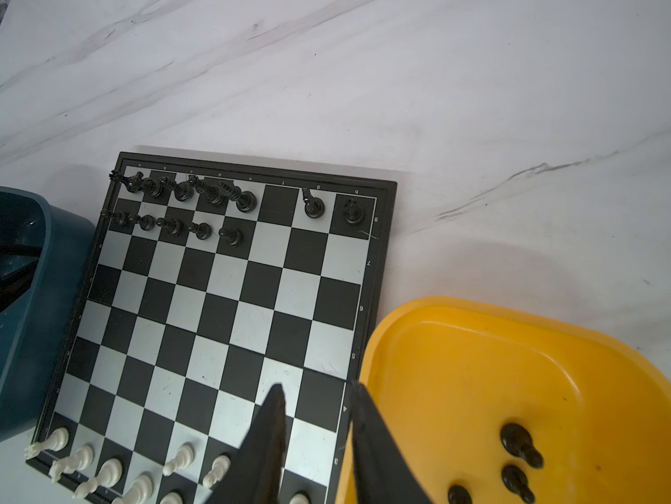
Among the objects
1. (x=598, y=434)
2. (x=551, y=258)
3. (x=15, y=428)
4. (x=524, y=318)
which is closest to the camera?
(x=524, y=318)

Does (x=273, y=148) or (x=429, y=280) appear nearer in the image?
(x=429, y=280)

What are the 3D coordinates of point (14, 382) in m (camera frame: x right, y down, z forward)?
(-0.300, 0.114, 0.246)

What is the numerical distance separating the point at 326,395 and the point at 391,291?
96mm

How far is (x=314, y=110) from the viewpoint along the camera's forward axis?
29.3 centimetres

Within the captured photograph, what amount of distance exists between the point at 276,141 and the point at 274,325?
0.179 meters

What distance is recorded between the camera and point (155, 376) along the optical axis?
258 mm

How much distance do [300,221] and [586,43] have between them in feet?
0.951

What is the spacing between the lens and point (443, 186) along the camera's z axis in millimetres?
258

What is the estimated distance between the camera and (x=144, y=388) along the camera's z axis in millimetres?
259

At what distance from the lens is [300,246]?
0.827 ft

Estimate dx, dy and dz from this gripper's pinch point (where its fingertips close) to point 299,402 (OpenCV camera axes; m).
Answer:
(-0.022, 0.068, 0.137)

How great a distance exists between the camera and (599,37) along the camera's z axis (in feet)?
0.832

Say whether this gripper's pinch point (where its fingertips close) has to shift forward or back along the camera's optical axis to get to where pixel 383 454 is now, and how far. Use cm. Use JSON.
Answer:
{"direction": "back", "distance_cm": 2.9}

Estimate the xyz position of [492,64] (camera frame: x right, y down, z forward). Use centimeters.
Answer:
(14.6, -16.4, 26.7)

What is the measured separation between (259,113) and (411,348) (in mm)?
272

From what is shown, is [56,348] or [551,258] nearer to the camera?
[551,258]

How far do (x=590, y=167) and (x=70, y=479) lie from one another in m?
0.529

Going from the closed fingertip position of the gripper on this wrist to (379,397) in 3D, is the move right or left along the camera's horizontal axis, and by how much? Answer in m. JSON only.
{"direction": "right", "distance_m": 0.043}

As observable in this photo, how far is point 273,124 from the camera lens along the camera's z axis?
30.0cm

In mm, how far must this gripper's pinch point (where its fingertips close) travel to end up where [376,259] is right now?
153

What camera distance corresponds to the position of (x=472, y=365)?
23.0 centimetres

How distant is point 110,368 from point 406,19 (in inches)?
17.66

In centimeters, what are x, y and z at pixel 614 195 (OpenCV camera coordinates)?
(21.6, -4.2, 23.5)

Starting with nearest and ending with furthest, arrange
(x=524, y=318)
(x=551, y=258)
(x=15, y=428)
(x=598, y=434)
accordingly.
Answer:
(x=524, y=318) < (x=598, y=434) < (x=551, y=258) < (x=15, y=428)

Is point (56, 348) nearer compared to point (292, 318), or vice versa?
point (292, 318)

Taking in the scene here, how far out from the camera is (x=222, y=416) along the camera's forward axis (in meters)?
0.242
